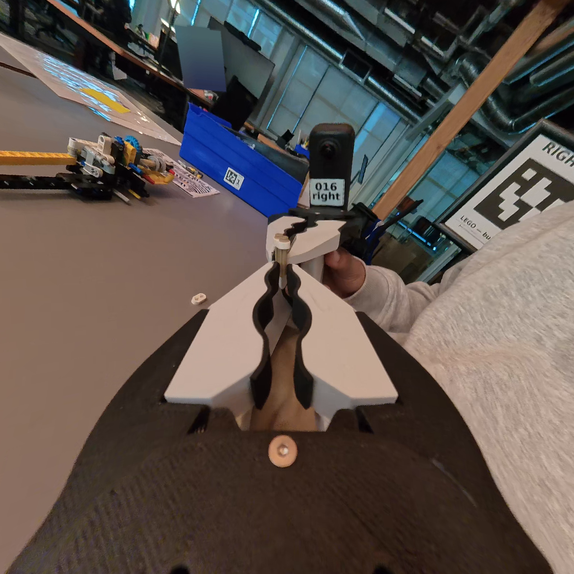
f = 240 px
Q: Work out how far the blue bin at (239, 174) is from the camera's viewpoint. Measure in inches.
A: 20.4 in
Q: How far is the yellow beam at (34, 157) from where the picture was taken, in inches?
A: 8.3 in
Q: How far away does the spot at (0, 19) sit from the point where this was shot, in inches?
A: 110.6 in
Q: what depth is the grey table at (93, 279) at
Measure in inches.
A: 7.1 in
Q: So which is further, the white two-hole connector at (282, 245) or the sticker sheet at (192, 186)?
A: the sticker sheet
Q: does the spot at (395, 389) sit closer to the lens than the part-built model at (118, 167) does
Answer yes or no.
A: yes
